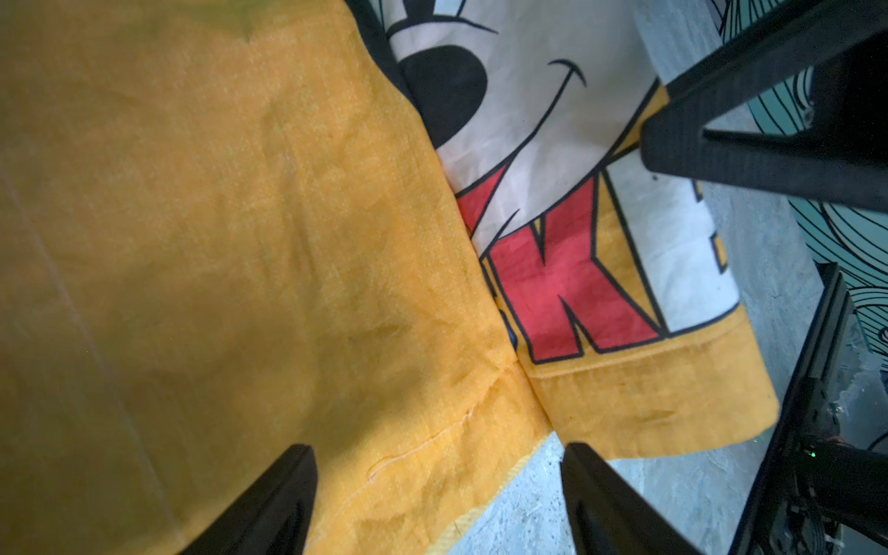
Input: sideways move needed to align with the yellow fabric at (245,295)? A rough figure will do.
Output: left 8 cm
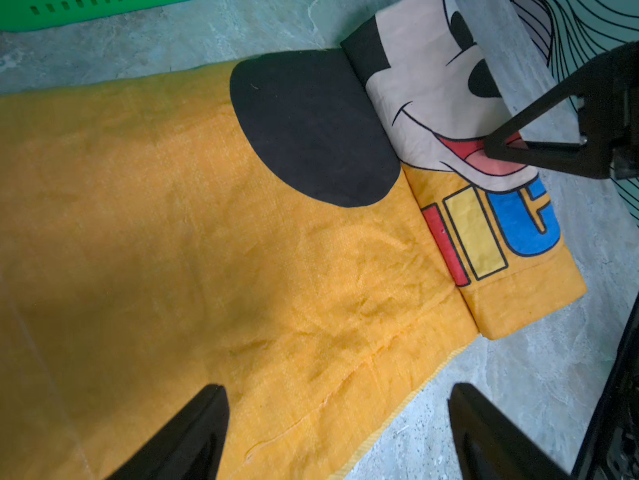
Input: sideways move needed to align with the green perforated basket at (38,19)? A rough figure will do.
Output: left 18 cm
